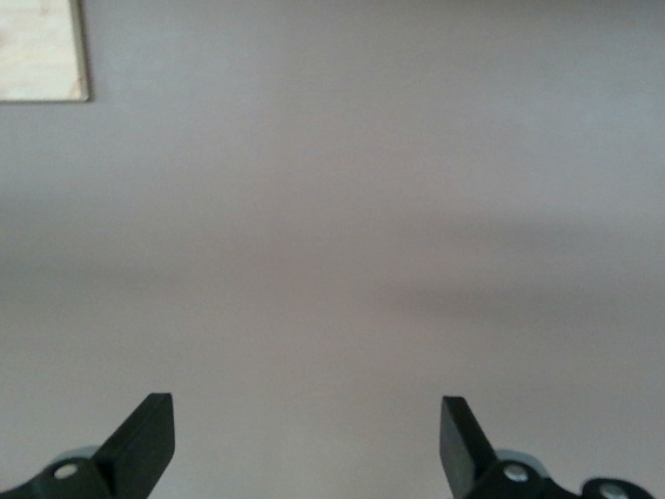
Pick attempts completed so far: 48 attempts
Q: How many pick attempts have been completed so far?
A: So far, 48 pick attempts have been completed.
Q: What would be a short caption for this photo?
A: Open gripper over a bare grey surface
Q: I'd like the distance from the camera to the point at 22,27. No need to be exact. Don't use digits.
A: Fifty-one centimetres
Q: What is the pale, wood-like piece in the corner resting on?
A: A plain grey surface
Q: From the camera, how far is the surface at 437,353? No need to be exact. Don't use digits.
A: Sixty-one centimetres
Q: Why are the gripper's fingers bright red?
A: The gripper's fingers aren't red; they are black.
